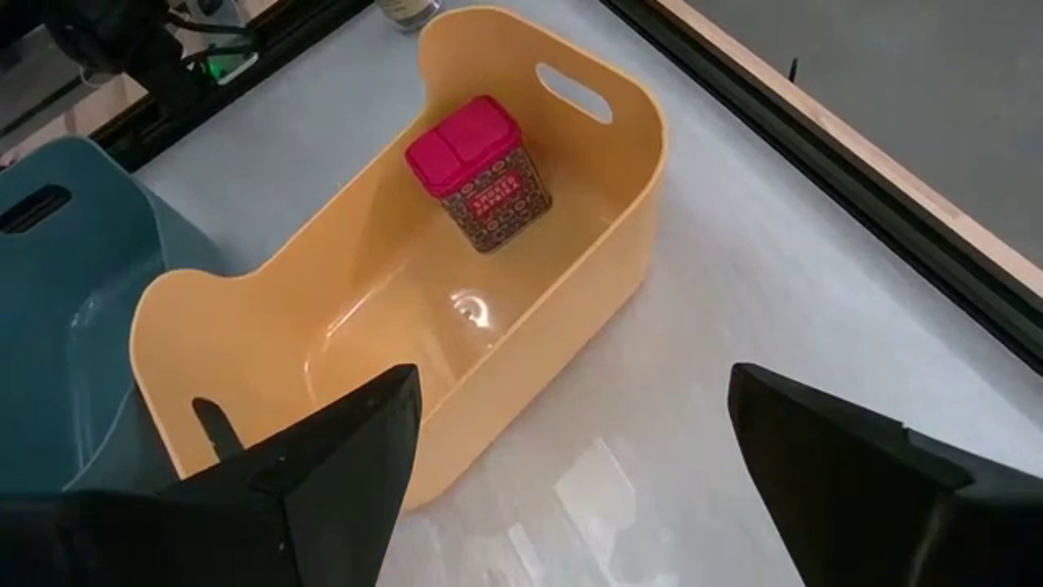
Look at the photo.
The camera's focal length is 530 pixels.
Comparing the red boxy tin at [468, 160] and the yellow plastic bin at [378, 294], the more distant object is the yellow plastic bin.
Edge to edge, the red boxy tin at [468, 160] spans 60mm.
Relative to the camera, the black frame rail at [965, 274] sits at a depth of 278mm.
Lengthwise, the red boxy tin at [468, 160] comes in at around 88mm.
